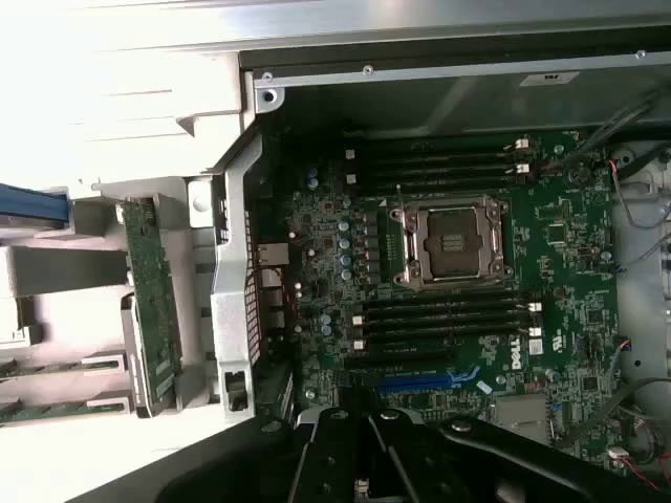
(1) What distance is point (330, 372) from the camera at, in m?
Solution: Point (330, 372) sits about 0.352 m away.
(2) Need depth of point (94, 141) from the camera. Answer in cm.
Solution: Depth: 36.8 cm.
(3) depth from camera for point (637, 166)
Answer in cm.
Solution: Roughly 35.3 cm from the viewpoint.
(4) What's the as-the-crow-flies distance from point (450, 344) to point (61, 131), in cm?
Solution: I'd say 39.3 cm.
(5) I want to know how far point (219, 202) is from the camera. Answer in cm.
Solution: 21.8 cm, roughly.
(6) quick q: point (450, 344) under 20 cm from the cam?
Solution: no
